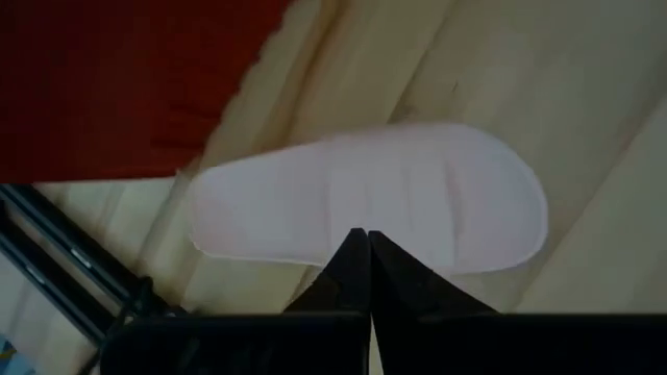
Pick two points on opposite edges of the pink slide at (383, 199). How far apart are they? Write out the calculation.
True size ≈ 26.8 cm
Edge pixels: (190, 199), (545, 199)
Size in the image = 545 - 190 = 355 px
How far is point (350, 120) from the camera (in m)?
0.245
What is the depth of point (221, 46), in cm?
23.6
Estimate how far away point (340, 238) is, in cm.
24.8
